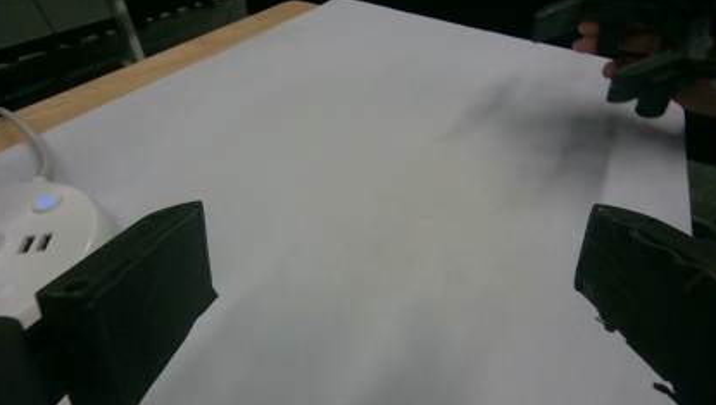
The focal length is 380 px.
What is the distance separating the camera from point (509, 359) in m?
0.204

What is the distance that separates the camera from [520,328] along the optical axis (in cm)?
21.7

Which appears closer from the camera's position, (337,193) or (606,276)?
(606,276)

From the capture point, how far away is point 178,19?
217.0 centimetres

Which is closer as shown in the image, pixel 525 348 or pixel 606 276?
pixel 606 276

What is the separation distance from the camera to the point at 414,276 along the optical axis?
24.0 centimetres

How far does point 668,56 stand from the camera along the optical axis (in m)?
0.240

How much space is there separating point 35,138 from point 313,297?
282 mm

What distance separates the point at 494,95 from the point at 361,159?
0.616ft

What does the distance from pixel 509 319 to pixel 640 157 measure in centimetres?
23.1

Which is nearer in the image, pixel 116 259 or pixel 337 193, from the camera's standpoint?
pixel 116 259

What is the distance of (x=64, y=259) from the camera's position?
0.669 ft

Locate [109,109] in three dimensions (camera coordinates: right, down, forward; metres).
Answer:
(-0.242, -0.091, 0.362)

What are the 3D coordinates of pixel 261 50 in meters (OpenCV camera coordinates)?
(-0.122, -0.192, 0.471)

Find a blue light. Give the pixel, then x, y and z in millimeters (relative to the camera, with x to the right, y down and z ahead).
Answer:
(45, 202), at (-193, 0, 229)

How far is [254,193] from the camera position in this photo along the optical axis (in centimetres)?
28.8

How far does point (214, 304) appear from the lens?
0.220 metres

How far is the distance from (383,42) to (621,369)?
445 millimetres
